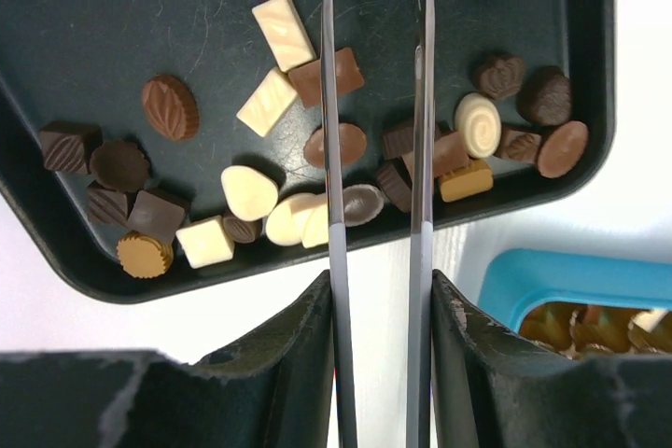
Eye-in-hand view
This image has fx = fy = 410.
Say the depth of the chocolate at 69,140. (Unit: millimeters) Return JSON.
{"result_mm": 219}
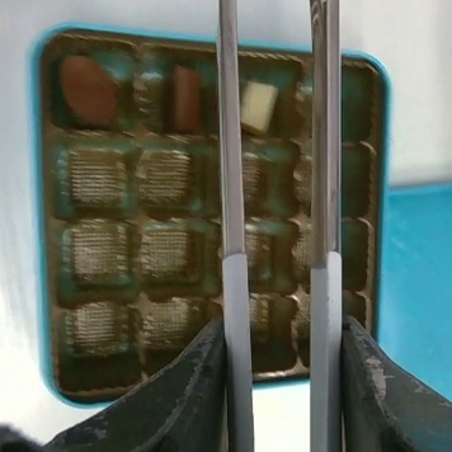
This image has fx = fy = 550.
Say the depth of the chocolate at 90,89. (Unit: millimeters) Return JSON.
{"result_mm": 273}
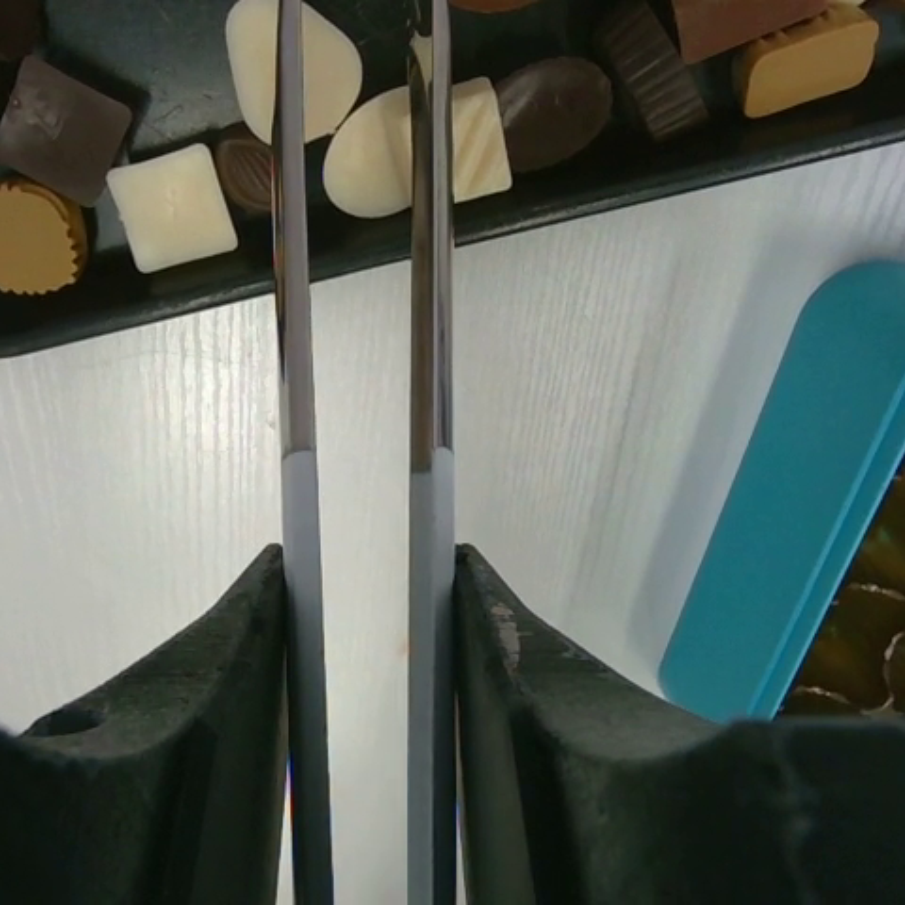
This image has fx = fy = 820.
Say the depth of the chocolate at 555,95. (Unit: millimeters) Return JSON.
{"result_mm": 199}
